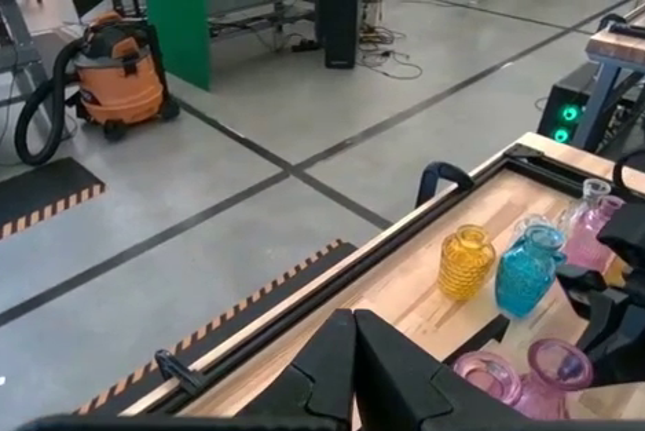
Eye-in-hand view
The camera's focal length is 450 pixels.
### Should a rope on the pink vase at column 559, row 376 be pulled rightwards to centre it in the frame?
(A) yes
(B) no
(B)

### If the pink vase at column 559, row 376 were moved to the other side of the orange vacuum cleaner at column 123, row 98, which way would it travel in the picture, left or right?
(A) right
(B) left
(B)

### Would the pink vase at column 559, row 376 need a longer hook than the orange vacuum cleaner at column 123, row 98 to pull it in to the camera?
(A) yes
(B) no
(B)

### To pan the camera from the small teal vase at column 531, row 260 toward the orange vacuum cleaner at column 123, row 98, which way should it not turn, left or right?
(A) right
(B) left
(A)

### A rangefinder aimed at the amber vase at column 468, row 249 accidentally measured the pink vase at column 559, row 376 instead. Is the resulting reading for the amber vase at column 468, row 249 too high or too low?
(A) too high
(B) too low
(B)

